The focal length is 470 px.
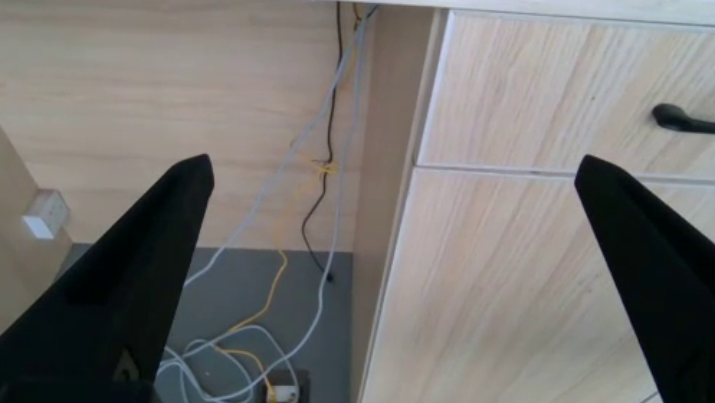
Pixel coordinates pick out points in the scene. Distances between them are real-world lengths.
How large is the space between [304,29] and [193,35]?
203 mm

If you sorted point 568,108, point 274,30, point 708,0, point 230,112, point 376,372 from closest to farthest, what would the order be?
point 708,0
point 568,108
point 376,372
point 274,30
point 230,112

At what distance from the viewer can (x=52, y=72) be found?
939 mm

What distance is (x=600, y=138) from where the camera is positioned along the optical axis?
37.6 cm

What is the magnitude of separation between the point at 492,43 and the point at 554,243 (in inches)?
9.16

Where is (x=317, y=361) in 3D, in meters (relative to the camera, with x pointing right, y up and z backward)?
(-0.092, -0.382, -1.153)

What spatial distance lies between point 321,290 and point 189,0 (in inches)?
29.43

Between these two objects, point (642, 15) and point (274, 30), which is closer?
point (642, 15)

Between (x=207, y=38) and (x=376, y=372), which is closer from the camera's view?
(x=376, y=372)

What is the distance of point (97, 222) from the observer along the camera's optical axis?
4.160 ft

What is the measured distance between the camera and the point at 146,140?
106.0cm

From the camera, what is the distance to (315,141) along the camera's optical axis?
3.422ft

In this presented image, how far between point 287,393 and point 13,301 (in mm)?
649

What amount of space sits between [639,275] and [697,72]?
0.300m

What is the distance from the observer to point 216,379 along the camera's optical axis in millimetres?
1123

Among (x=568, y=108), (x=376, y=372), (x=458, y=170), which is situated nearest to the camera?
(x=568, y=108)

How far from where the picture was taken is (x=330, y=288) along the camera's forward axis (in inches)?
49.72

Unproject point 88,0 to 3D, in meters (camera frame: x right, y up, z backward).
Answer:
(-0.462, 0.346, -0.832)

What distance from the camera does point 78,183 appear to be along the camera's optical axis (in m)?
1.166

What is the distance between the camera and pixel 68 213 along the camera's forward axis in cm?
122.4

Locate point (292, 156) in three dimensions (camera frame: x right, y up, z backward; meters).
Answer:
(-0.141, 0.098, -1.079)

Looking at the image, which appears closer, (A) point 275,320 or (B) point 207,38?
(B) point 207,38

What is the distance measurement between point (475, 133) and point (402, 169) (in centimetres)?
8.2
